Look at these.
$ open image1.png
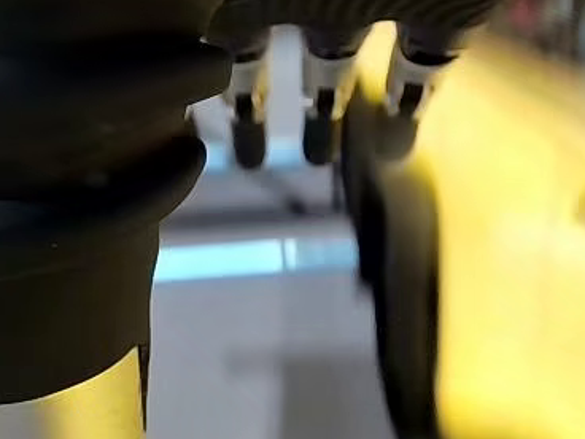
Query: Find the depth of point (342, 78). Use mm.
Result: roughly 161 mm
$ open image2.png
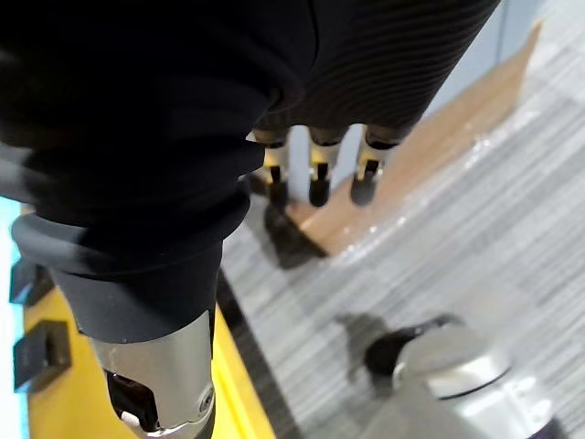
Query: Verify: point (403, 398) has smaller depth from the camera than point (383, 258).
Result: yes
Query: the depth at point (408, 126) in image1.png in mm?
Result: roughly 158 mm
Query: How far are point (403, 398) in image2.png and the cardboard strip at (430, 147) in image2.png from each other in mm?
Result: roughly 473 mm
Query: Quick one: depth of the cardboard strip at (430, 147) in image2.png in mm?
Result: roughly 540 mm
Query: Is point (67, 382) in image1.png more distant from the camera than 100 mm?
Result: no
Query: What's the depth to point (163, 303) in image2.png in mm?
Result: roughly 67 mm
